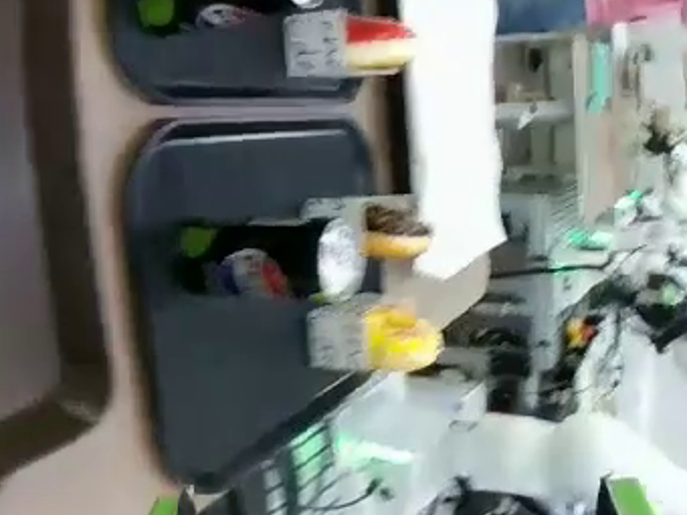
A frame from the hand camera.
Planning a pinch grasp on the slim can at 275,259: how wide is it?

~1.9 inches

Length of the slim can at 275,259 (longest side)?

~5.1 inches

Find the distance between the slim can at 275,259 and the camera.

~18.6 inches

